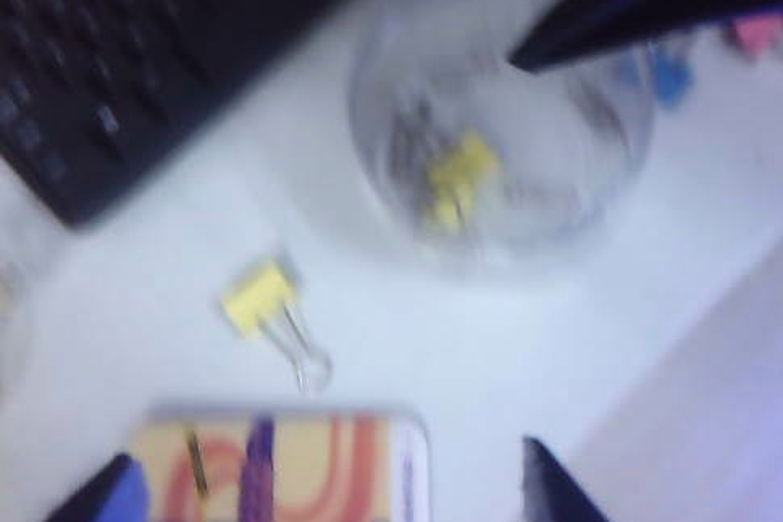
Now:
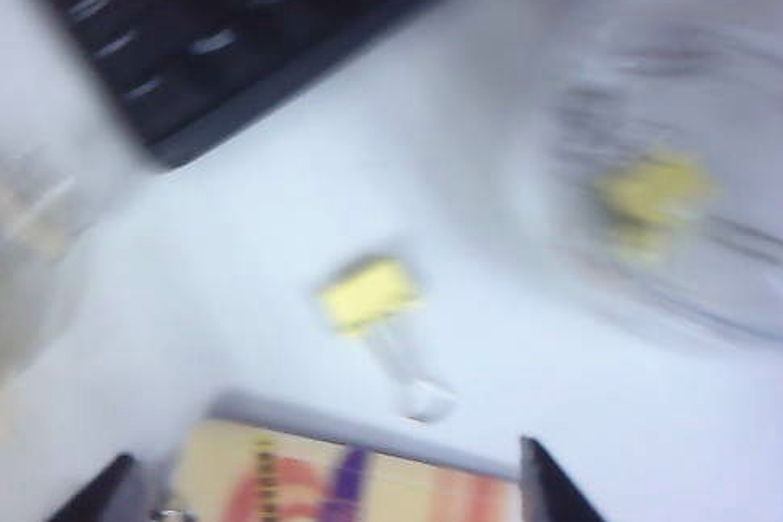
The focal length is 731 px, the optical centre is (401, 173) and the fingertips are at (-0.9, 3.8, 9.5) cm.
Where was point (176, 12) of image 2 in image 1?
[76, 104]
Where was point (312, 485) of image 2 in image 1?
[233, 456]
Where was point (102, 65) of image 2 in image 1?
[22, 155]
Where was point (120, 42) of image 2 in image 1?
[37, 136]
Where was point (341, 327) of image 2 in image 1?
[242, 327]
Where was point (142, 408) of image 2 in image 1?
[92, 427]
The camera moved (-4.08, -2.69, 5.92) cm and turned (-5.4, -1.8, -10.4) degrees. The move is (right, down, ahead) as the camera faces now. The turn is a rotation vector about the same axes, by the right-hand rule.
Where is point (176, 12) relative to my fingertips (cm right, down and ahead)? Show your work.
Match in image 1: (76, 104)
Lens distortion: small
With the camera's turn undone = (76, 104) rotated by (5.4, 1.8, 10.4) degrees = (122, -21)
Parallax in x = 122 − 176 = -54 px
Pixels from centre = 122 − 401 = -279 px
Depth = (focal length × move right − pixels from centre × move ahead) / parallax = (731 × (-4.08) − (-279) × 5.92) / (-54) = (-2982.48 − (-1651.68)) / (-54) = -1330.8 / (-54) = 24.6 cm
Right of the camera = (x − centre x) × depth / focal length = (176 − 401) × 24.6 / 731 = -7.6 cm
Down from the camera = (y − centre y) × depth / focal length = (12 − 173) × 24.6 / 731 = -5.4 cm
Offset = (right, down, depth) − fingertips = (-7.6, -5.4, 24.6) − (-0.9, 3.8, 9.5) = (-6.7, -9.2, 15.1) cm
Is that point where the fingertips would close? no
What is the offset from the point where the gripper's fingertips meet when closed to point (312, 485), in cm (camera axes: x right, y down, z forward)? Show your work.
Match in image 1: (233, 456)
Lens distortion: small
With the camera's turn undone = (233, 456) rotated by (5.4, 1.8, 10.4) degrees = (221, 347)
Parallax in y = 347 − 485 = -138 px
Pixels from centre = 347 − 173 = 174 px
Depth = (focal length × move down − pixels from centre × move ahead) / parallax = (731 × (-2.69) − 174 × 5.92) / (-138) = (-1966.39 − 1030.08) / (-138) = -2996.47 / (-138) = 21.7 cm
Right of the camera = (x − centre x) × depth / focal length = (312 − 401) × 21.7 / 731 = -2.6 cm
Down from the camera = (y − centre y) × depth / focal length = (485 − 173) × 21.7 / 731 = 9.3 cm
Offset = (right, down, depth) − fingertips = (-2.6, 9.3, 21.7) − (-0.9, 3.8, 9.5) = (-1.7, 5.5, 12.2) cm
Is that point where the fingertips would close? no
